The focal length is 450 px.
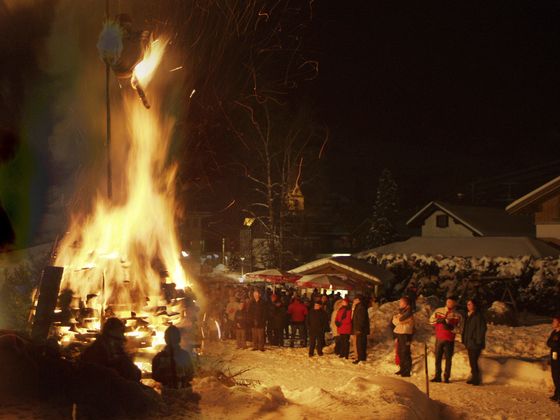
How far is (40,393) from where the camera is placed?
4.71 meters

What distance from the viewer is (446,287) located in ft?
65.6

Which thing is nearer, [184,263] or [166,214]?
[166,214]

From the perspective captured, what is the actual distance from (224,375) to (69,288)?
3719mm

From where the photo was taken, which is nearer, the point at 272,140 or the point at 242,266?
the point at 272,140

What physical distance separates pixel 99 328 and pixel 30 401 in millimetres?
3922

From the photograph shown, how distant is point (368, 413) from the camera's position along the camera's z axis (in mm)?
5270

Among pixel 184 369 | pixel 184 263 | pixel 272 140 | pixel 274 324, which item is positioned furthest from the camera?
pixel 184 263

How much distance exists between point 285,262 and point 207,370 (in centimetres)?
1652

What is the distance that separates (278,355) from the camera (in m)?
11.6

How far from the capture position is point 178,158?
473 inches

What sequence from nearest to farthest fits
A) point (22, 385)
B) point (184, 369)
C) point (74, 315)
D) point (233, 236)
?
point (22, 385) → point (184, 369) → point (74, 315) → point (233, 236)

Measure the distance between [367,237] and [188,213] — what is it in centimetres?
1702

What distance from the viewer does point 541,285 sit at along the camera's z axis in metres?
17.6

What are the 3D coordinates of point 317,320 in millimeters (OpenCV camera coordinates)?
(948, 2833, 11539)

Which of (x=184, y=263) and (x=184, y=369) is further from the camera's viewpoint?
(x=184, y=263)

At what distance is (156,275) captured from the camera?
371 inches

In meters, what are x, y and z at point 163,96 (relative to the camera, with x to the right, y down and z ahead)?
(-2.65, -2.59, 10.27)

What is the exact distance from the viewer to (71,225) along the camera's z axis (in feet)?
34.0

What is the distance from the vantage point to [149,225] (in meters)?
9.68

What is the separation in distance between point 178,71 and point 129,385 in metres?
7.75

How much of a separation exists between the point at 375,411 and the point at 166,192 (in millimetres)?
6701

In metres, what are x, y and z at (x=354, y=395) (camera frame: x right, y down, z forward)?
(1.02, 2.52, 6.15)
